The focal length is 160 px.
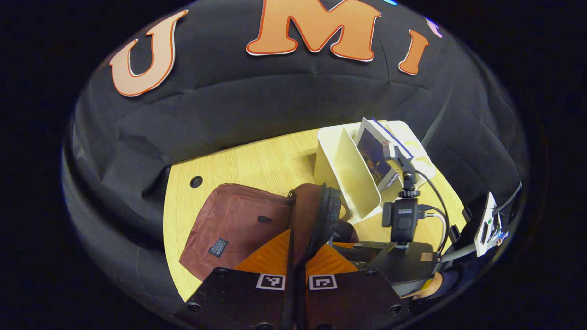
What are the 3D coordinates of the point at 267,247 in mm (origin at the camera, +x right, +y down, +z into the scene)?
(-20, 71, 102)

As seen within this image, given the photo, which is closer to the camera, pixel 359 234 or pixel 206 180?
pixel 359 234

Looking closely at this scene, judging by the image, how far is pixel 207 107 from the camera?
1.207ft

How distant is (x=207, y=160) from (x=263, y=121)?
281mm

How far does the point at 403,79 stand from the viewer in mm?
437

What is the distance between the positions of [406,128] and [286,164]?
1.495 ft

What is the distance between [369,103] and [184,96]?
66.6 cm

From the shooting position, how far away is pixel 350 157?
1.320ft

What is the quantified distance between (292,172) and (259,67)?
374 mm

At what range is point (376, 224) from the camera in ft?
1.24

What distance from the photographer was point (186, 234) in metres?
0.35

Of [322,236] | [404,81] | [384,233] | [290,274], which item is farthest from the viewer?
[404,81]

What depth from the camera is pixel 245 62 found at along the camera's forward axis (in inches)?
11.22

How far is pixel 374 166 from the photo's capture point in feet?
1.14

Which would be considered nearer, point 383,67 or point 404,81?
point 383,67

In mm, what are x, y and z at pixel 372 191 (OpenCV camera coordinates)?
(184, 69, 324)

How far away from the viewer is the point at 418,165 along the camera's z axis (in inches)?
14.28

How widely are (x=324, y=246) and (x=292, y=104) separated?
1.532ft

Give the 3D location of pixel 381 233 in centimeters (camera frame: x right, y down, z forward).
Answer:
(25.6, 22.0, 35.7)

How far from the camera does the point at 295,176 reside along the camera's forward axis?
1.641 ft

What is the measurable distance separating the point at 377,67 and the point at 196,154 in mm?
754

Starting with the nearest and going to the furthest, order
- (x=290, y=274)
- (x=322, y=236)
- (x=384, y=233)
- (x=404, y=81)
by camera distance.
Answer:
1. (x=290, y=274)
2. (x=322, y=236)
3. (x=384, y=233)
4. (x=404, y=81)

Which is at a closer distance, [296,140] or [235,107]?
[235,107]
